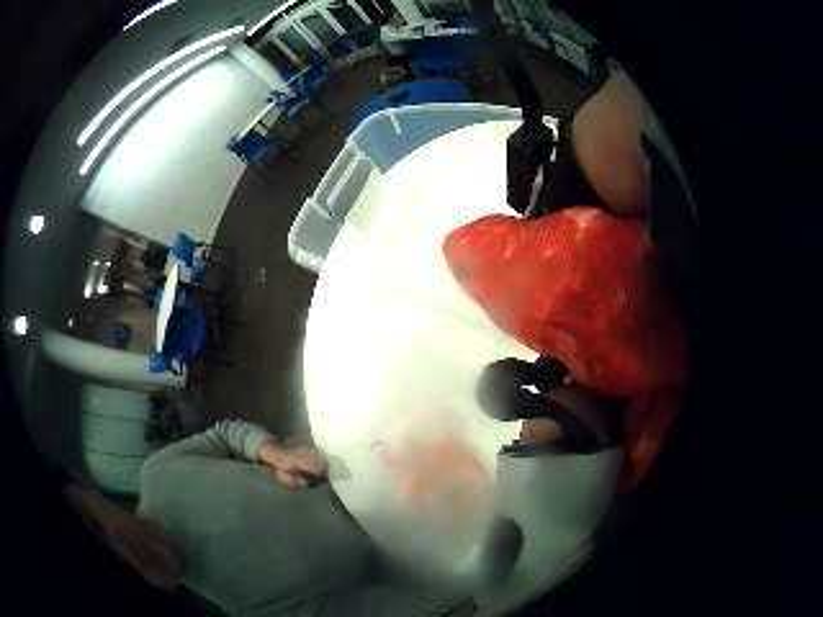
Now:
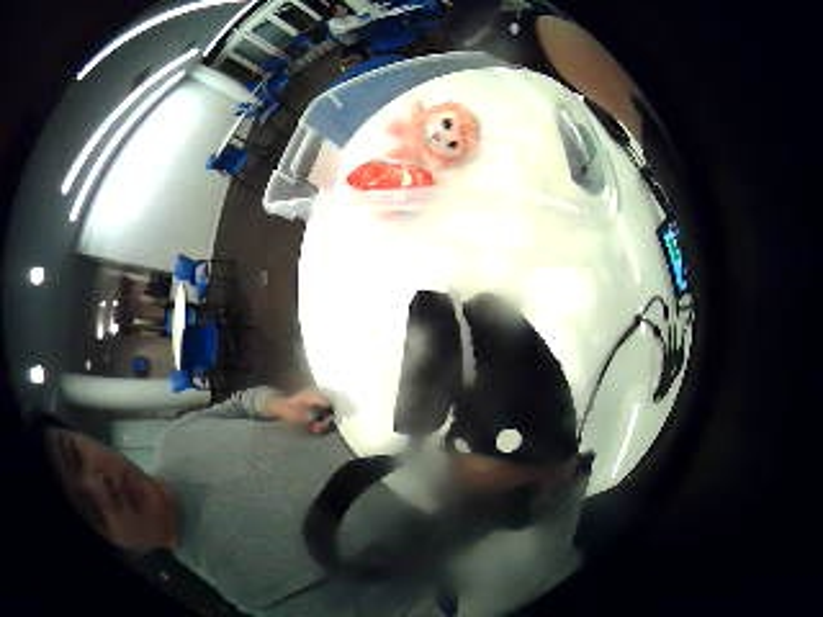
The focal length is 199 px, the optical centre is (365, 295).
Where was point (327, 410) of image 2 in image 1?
[318, 464]
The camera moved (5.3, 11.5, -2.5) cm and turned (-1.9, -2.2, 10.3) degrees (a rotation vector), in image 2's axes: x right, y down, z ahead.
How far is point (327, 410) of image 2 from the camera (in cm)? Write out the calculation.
Same point in image 1: (318, 464)
Lens distortion: too large to triangulate
Estimated depth ≈ 35.2 cm
